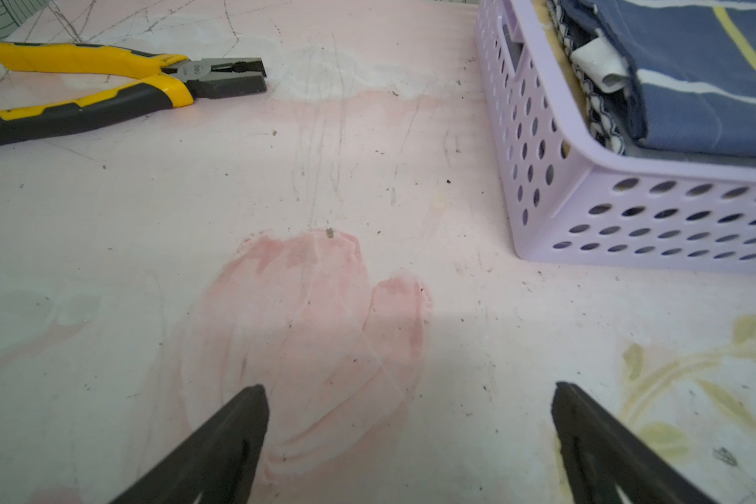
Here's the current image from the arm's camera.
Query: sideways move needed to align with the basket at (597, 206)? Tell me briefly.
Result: Close to 7.9 centimetres right.
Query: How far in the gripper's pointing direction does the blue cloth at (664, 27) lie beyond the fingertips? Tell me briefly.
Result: That'd be 16.9 centimetres.
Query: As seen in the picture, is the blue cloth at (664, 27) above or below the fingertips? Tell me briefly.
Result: In the picture, the blue cloth at (664, 27) is above the fingertips.
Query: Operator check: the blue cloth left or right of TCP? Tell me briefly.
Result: Right, I think.
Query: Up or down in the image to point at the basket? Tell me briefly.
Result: Needs to go up.
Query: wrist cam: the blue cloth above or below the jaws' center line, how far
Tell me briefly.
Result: Jog 10.9 centimetres up.
